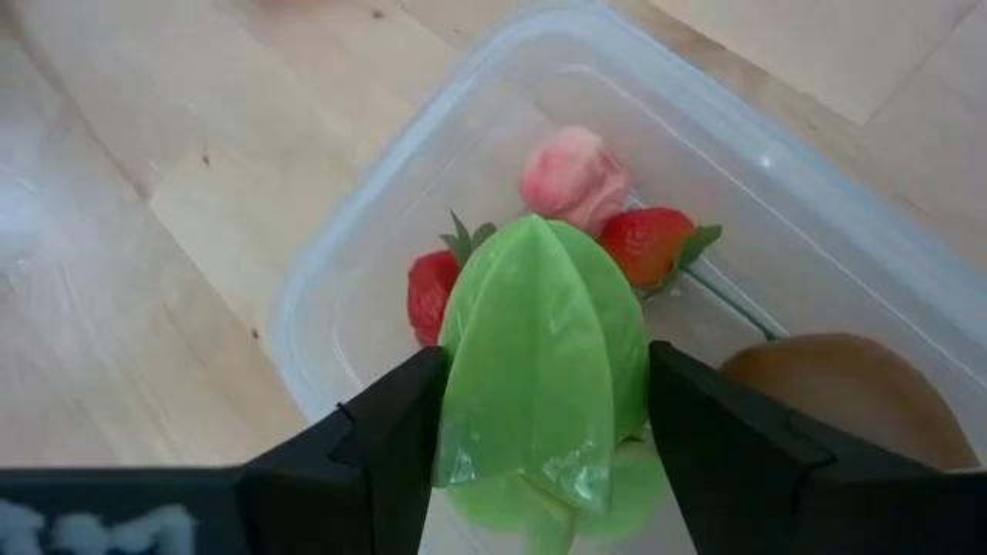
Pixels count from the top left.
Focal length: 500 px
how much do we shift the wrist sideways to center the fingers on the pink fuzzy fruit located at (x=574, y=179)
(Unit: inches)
right by 0.5
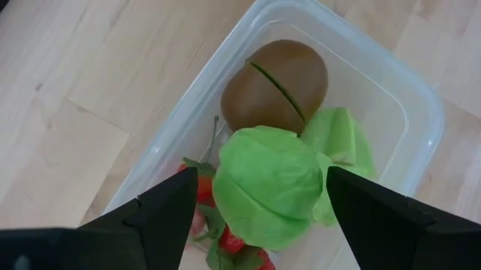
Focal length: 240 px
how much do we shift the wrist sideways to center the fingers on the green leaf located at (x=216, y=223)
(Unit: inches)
left by 1.0
